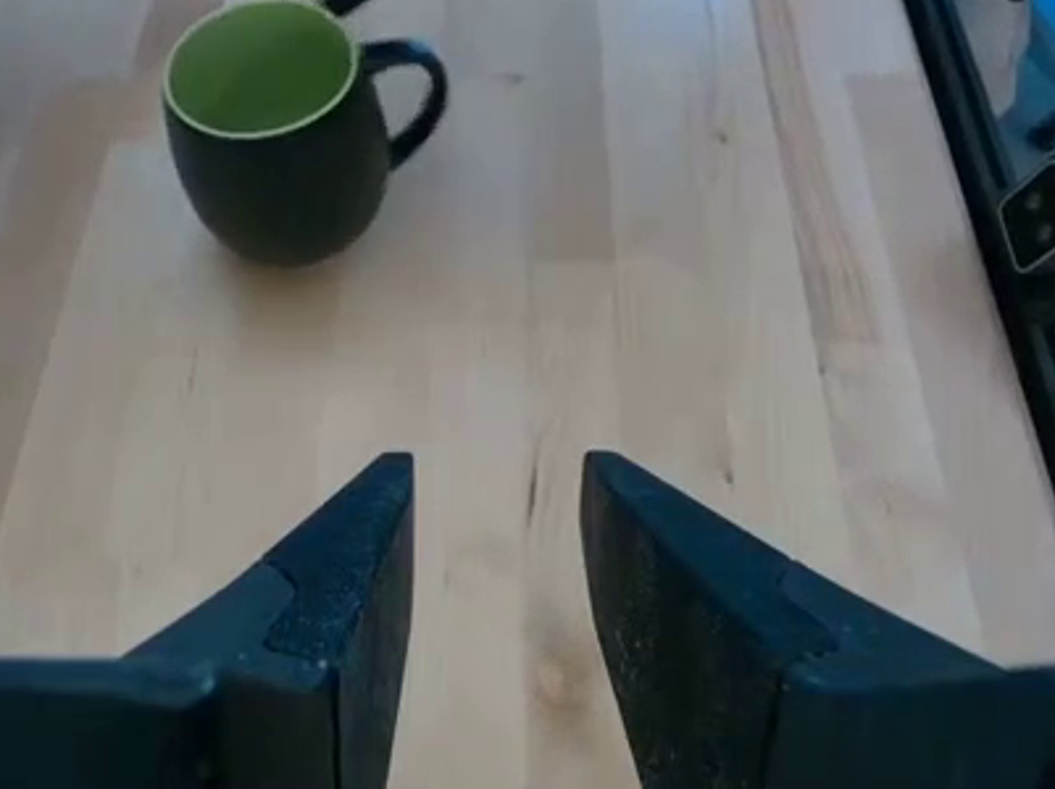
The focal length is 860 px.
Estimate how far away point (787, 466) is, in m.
0.380
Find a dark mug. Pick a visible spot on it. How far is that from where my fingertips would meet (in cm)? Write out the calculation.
Where the fingertips would meet: at (494, 484), depth ≈ 11.0 cm
Dark mug: at (288, 151), depth ≈ 35.0 cm
Forward = object depth − fingertip depth = 35.0 − 11.0 = 24.0 cm
Right of the fingertips ≈ -6.2 cm
Down from the fingertips ≈ -9.5 cm
Distance = √(forward² + right² + down²) = √(24.0² + (-6.2)² + (-9.5)²) = 26.5 cm
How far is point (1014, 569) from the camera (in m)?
0.357
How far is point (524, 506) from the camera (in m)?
0.375
